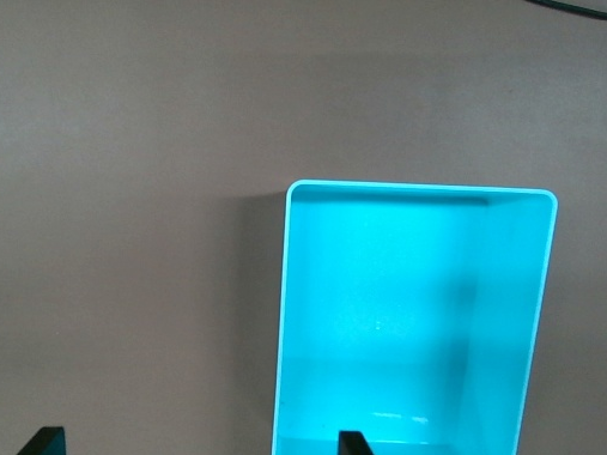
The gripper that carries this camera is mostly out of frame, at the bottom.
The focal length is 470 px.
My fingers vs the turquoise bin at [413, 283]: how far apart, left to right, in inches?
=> Close to 8.5 in right.
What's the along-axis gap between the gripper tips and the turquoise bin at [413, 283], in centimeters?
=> It's 36.0 cm.
